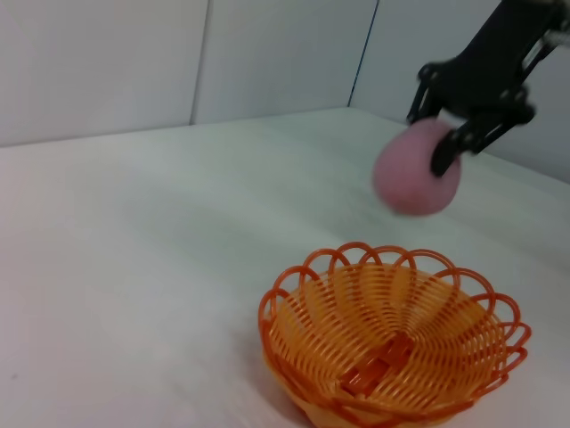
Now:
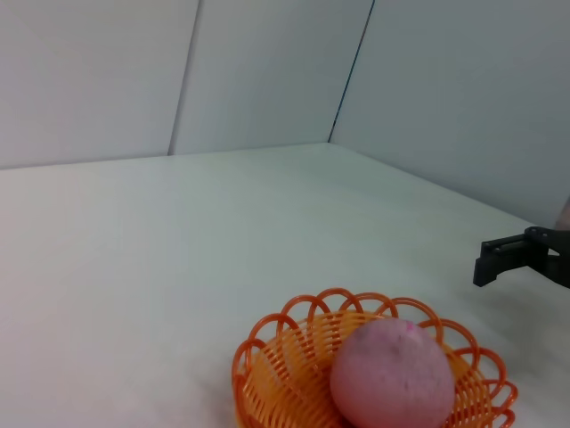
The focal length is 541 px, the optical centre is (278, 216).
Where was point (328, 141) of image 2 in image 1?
[347, 105]
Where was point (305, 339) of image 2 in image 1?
[326, 289]
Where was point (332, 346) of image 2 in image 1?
[353, 296]
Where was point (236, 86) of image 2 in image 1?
[253, 54]
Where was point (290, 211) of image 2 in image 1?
[310, 175]
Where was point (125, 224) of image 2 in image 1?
[152, 191]
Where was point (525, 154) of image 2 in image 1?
[546, 109]
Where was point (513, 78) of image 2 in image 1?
hidden
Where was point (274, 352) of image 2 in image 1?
[297, 301]
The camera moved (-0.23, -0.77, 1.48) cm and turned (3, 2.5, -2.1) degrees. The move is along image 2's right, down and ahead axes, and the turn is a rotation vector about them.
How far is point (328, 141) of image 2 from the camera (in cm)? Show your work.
In image 1: (347, 105)
Lens distortion: small
Corrected for the turn = (347, 105) rotated by (-3, -2.5, 2.1) degrees = (326, 137)
Disparity in y = 137 - 141 = -4 px, too small to triangulate
Estimated depth ≈ 91.0 cm
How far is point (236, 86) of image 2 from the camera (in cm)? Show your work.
In image 1: (253, 54)
Lens distortion: small
Corrected for the turn = (253, 54) rotated by (-3, -2.5, 2.1) degrees = (235, 83)
Disparity in y = 83 - 86 = -3 px, too small to triangulate
Estimated depth ≈ 66.3 cm
